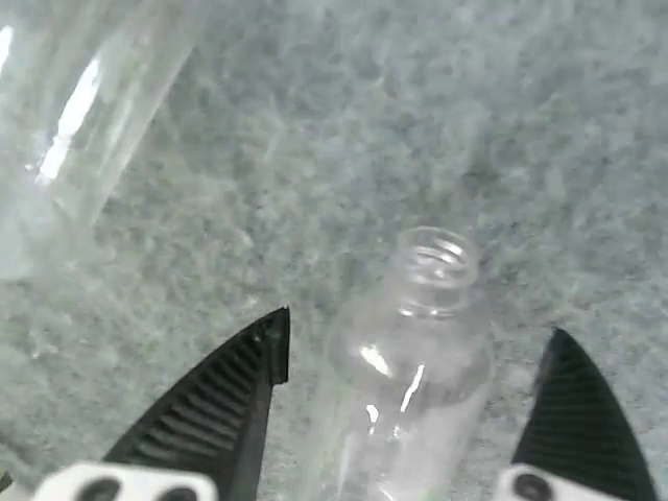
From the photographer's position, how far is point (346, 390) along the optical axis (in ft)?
0.481

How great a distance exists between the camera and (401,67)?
0.364 ft

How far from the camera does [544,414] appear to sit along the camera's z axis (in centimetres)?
9.4

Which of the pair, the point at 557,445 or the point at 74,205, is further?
the point at 74,205

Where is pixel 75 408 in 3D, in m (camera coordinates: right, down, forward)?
(-0.097, 0.057, 0.171)

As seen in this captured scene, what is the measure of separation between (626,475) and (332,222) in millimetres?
85

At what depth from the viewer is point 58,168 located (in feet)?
0.424

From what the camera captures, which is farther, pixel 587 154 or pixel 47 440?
pixel 47 440

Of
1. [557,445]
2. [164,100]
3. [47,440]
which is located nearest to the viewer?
[557,445]

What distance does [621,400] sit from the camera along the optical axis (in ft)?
0.492

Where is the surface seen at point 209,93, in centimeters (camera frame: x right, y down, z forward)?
(-3.3, -3.9, 11.7)

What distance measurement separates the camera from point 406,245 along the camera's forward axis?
131 millimetres

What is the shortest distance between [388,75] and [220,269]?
7.2 centimetres

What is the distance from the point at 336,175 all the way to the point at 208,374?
0.058m

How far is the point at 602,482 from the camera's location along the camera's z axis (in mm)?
77

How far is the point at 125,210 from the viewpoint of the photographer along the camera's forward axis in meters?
0.133

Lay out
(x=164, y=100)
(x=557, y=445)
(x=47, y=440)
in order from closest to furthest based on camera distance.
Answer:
(x=557, y=445), (x=164, y=100), (x=47, y=440)

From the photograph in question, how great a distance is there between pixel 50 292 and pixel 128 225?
3.9 cm

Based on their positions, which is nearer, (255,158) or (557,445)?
(557,445)

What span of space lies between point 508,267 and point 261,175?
0.073 m

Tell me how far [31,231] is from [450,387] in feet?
0.441

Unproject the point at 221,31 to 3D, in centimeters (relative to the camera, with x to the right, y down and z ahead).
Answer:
(-2.8, -5.1, 11.1)

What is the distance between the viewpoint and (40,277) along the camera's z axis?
0.478 feet
